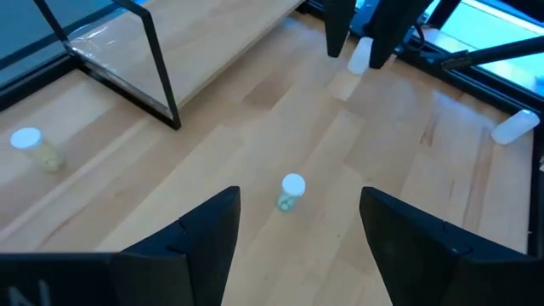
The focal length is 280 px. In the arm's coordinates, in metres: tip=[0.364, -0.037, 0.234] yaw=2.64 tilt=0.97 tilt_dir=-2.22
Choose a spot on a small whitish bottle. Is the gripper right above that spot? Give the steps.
Small whitish bottle: at (293, 184)
Going straight down, the gripper lands at: (240, 293)
Gap right in the picture ≈ 0.047 m
Gap up in the picture ≈ 0.106 m
Picture right, in the arm's axes = (cos(yaw), sin(yaw)) = (cos(2.64), sin(2.64)) = (-0.877, 0.481)
Picture up, in the arm's axes = (-sin(yaw), cos(yaw)) = (-0.481, -0.877)
Move = gap right × picture right + gap up × picture up = 0.047 × (-0.877, 0.481) + 0.106 × (-0.481, -0.877) = (-0.092, -0.070) m
Target = tip + move = (0.364, -0.037) + (-0.092, -0.070) = (0.272, -0.107) m
Length of the move = √((-0.092)² + (-0.070)²) = 0.116 m
Lined up (within 0.02 m)? 0.116 ≥ 0.02, so no
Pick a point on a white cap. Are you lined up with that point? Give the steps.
White cap: at (27, 139)
Going straight down, the gripper lands at: (240, 293)
Gap right in the picture ≈ -0.243 m
Gap up in the picture ≈ 0.134 m
Picture right, in the arm's axes = (cos(yaw), sin(yaw)) = (cos(2.64), sin(2.64)) = (-0.877, 0.481)
Picture up, in the arm's axes = (-sin(yaw), cos(yaw)) = (-0.481, -0.877)
Move = gap right × picture right + gap up × picture up = -0.243 × (-0.877, 0.481) + 0.134 × (-0.481, -0.877) = (0.149, -0.234) m
Target = tip + move = (0.364, -0.037) + (0.149, -0.234) = (0.513, -0.271) m
Length of the move = √(0.149² + (-0.234)²) = 0.277 m
Lined up (within 0.02 m)? 0.277 ≥ 0.02, so no
